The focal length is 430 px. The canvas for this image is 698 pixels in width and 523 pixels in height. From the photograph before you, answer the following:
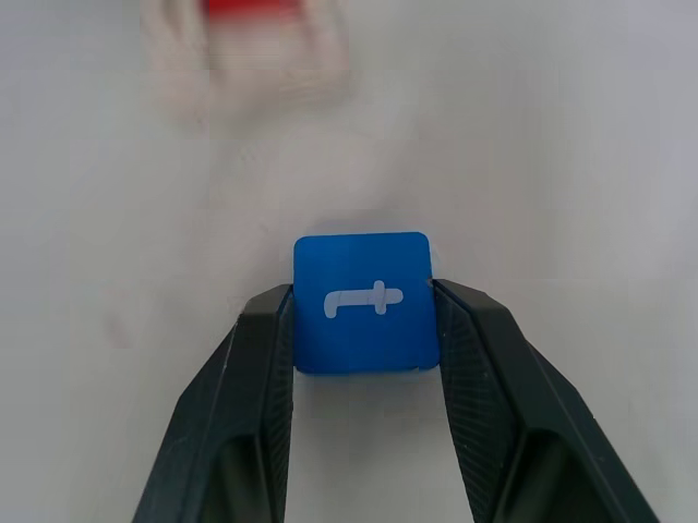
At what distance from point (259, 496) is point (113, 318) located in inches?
2.53

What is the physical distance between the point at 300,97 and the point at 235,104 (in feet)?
0.061

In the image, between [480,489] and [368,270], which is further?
[368,270]

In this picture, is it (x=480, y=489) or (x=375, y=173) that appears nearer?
(x=480, y=489)

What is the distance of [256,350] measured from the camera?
69 millimetres

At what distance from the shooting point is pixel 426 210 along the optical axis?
4.53 inches

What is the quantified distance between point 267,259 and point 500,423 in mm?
69

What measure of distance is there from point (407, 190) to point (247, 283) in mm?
49

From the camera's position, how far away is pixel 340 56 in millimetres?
124

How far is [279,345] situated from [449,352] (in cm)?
3.4

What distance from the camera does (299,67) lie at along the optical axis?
122mm

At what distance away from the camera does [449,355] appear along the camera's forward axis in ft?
0.277

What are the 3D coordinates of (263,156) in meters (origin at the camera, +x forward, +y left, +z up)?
(0.118, 0.022, 0.029)

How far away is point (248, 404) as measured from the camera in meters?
0.061

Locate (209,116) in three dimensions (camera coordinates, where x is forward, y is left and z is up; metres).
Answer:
(0.120, 0.037, 0.041)

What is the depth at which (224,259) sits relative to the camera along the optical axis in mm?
111

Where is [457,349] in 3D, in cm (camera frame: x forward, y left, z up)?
(7.9, -2.1, -1.6)

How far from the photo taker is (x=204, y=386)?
66 millimetres

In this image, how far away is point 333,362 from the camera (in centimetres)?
9.1

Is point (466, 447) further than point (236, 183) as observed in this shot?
No
